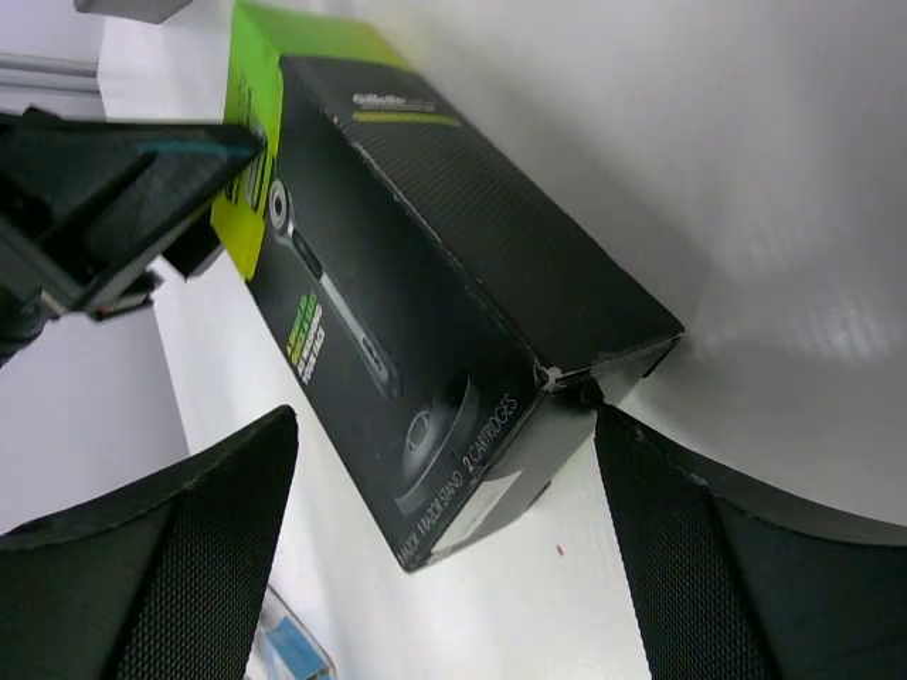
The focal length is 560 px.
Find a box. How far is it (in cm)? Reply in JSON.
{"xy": [442, 312], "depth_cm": 13.5}
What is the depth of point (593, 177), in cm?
15.6
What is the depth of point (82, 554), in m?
0.063
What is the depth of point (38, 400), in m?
0.594
